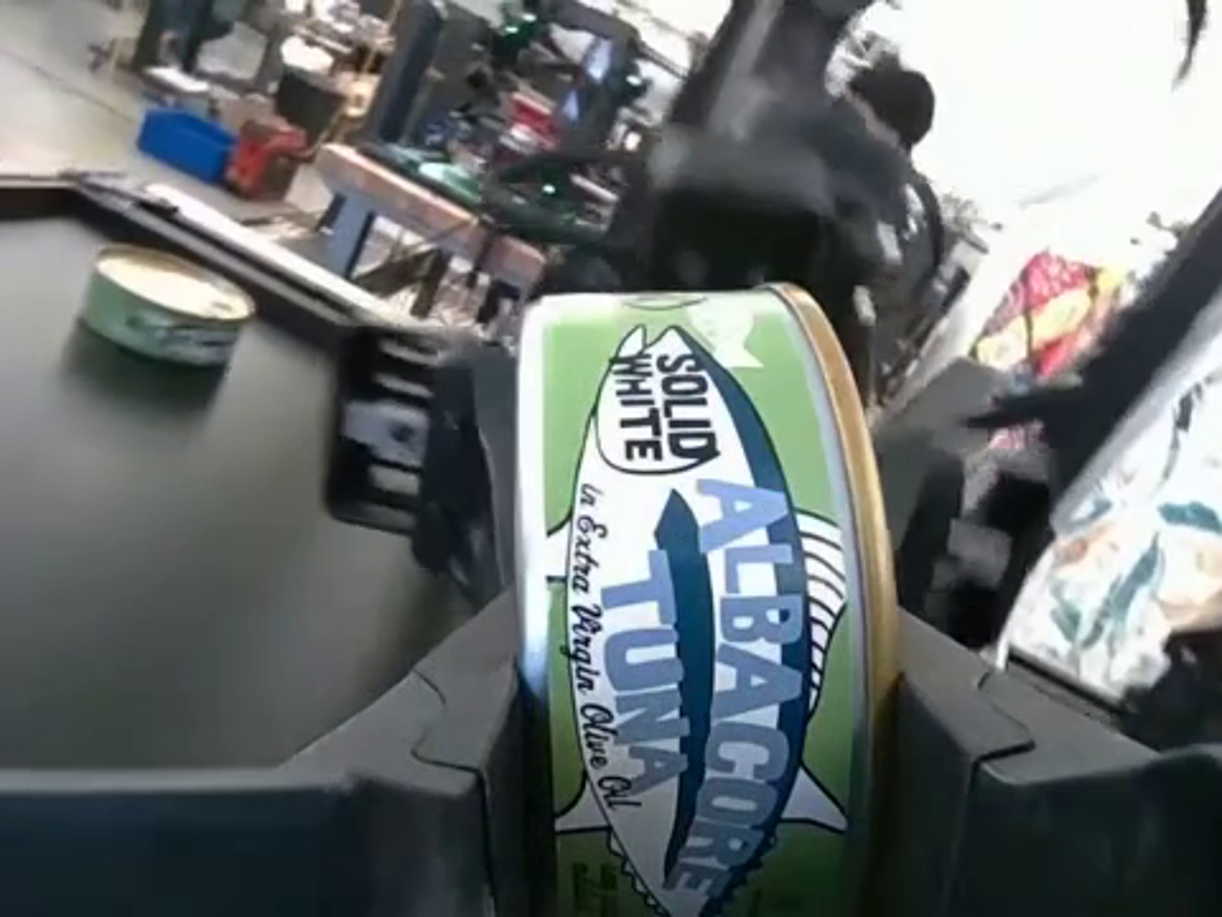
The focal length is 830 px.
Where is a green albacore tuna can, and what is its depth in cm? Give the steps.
Position in the image: (706, 587)
Edges: (521, 608), (893, 600)
Apparent size = √((893 - 521)² + (608 - 600)²) = 372 px
Real size ≈ 3.5 cm
Depth = focal length · real size / apparent size = 830 · 3.5 / 372 = 7.8 cm
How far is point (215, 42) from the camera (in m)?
3.982
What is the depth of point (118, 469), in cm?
34.7
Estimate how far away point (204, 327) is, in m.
0.460
